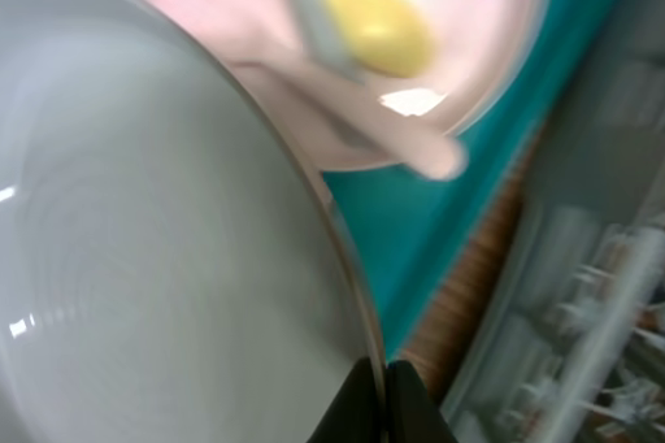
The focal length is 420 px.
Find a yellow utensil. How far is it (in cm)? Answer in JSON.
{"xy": [379, 31], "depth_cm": 19.2}
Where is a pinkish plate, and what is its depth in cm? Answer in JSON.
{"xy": [417, 91], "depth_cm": 20.4}
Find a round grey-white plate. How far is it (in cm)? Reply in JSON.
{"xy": [140, 255], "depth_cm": 12.9}
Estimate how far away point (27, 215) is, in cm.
13.3
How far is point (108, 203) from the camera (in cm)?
12.7
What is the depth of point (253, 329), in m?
0.126
